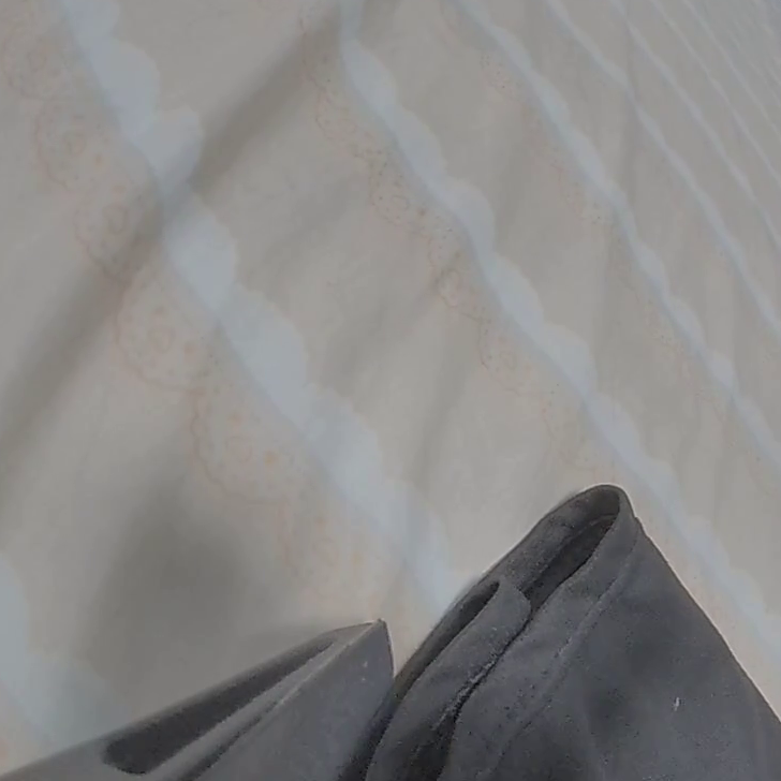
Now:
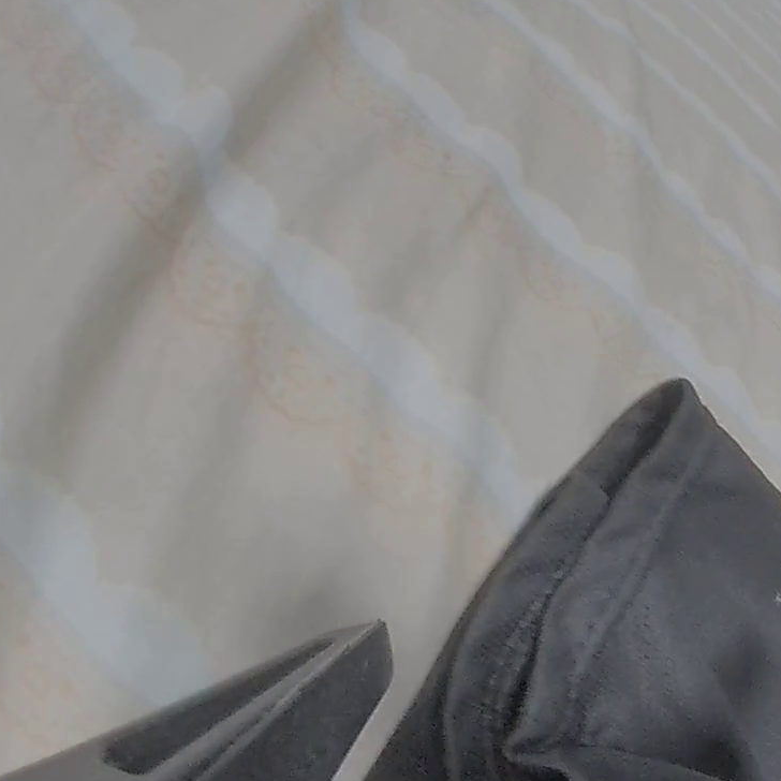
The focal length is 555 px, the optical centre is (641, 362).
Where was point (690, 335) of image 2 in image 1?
[633, 425]
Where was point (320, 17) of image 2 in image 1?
[316, 32]
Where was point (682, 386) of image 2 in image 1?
[618, 496]
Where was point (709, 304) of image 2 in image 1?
[657, 392]
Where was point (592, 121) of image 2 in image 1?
[575, 183]
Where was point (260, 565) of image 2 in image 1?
[187, 642]
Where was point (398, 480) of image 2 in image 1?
[328, 565]
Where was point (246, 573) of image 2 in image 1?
[174, 649]
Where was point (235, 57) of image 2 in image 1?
[218, 69]
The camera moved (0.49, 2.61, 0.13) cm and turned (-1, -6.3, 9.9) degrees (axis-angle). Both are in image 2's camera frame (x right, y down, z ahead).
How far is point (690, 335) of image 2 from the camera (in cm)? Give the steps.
Match in image 1: (633, 425)
Lens distortion: small
Corrected for the turn = (633, 425) rotated by (1, 6.3, -9.9) degrees = (704, 411)
Parallax in y = 411 - 335 = 76 px
Pixels from centre = 411 - 362 = 49 px
Depth = (focal length * move down - pixels from centre * move ahead) / parallax = (555 * 2.61 - 49 * 0.13) / 76 = (1448.55 - 6.37) / 76 = 1442.18 / 76 = 19.0 cm
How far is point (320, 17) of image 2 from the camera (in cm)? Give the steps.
Match in image 1: (316, 32)
Lens distortion: too large to triangulate
Depth by eye ≈ 14.8 cm
